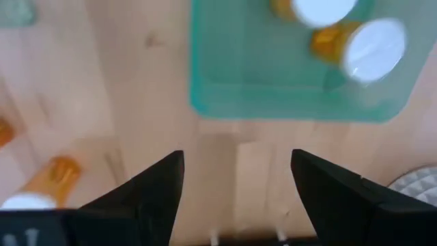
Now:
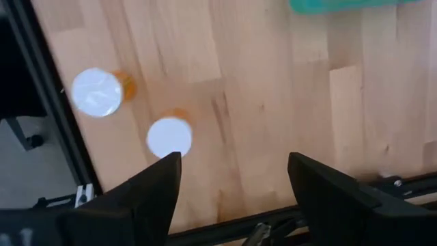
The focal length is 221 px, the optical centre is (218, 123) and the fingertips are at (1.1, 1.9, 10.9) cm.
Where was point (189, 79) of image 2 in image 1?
[77, 131]
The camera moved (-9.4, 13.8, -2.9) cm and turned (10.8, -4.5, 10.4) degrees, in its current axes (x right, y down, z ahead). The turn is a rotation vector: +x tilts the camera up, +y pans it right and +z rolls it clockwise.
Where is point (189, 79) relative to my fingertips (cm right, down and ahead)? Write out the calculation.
Match in image 1: (77, 131)
Lens distortion: small
Corrected for the turn = (77, 131) rotated by (-10.8, 4.5, -10.4) degrees = (103, 196)
Disparity in y = 196 - 79 = 117 px
Pixels from centre = 196 - 123 = 73 px
Depth = (focal length * move down - pixels from centre * move ahead) / disparity = (221 * 13.8 - 73 * (-2.9)) / 117 = (3049.8 - (-211.7)) / 117 = 3261.5 / 117 = 27.9 cm
Right of the camera = (x - centre x) * depth / focal length = (189 - 218) * 27.9 / 221 = -3.7 cm
Down from the camera = (y - centre y) * depth / focal length = (79 - 123) * 27.9 / 221 = -5.6 cm
From the fingertips = (right, down, depth) - fingertips = (-3.7, -5.6, 27.9) - (1.1, 1.9, 10.9) = (-4.8, -7.5, 17.0) cm
Between the fingers? no
